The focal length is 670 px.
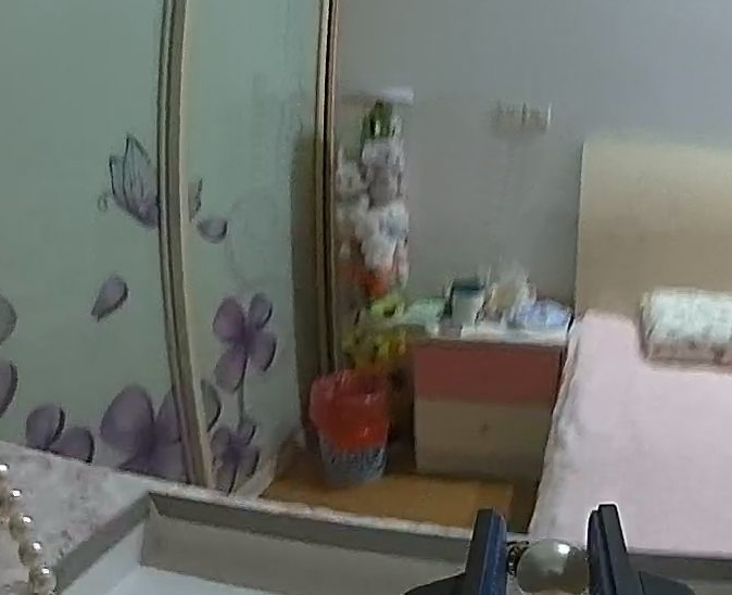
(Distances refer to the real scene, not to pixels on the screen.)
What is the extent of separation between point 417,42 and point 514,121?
43.8cm

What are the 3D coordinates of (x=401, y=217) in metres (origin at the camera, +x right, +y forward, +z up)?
(0.108, 2.128, 0.252)

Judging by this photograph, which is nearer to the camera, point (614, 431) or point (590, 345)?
point (614, 431)

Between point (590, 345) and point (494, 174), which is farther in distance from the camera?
point (494, 174)

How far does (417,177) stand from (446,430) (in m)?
0.848

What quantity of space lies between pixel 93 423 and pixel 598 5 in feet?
6.162

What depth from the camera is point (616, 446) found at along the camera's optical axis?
1148 millimetres

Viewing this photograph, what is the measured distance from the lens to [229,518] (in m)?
0.340

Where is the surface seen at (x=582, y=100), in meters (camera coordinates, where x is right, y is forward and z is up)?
(0.666, 2.015, 0.646)

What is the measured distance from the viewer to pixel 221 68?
169.7 cm

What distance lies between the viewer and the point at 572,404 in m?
1.369

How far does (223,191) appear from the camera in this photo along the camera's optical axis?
1.768 meters

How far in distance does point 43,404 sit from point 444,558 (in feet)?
3.742

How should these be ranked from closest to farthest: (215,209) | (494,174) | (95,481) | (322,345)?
(95,481) < (215,209) < (494,174) < (322,345)

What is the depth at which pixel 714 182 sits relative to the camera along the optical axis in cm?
184.5

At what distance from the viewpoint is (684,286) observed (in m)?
1.907

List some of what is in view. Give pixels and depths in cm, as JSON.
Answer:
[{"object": "white tray", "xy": [191, 514], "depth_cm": 34.7}, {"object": "big pearl", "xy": [552, 573], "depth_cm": 11.0}]

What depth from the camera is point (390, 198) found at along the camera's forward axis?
6.873ft
